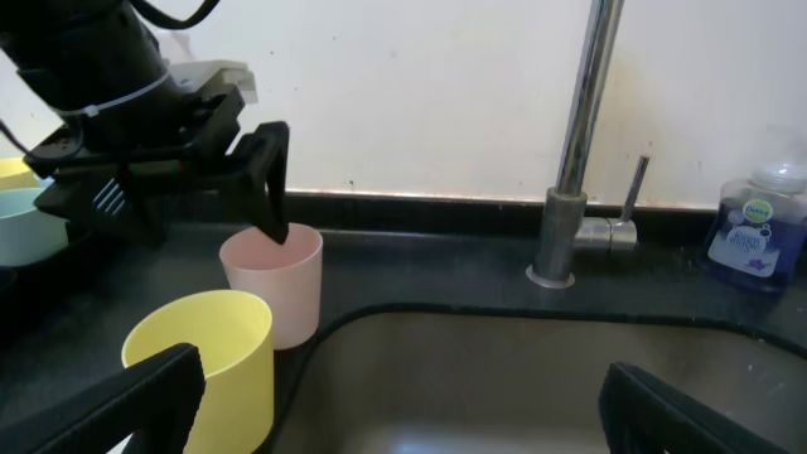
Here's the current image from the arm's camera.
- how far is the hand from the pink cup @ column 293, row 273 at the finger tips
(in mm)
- ~216 mm
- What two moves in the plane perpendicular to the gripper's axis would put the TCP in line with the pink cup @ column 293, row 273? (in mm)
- 82 mm to the left, then 92 mm down
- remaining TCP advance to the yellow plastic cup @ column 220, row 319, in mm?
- ~136 mm
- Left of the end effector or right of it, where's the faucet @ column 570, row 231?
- Right
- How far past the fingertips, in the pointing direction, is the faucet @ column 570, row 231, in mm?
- ~280 mm
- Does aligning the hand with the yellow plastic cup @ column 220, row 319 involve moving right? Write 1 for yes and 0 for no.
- 0
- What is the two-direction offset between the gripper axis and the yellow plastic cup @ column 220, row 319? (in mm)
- 121 mm to the left, then 101 mm down
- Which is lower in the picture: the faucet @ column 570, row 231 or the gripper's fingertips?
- The gripper's fingertips
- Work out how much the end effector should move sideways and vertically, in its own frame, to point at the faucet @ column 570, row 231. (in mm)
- 156 mm to the right, then 111 mm down
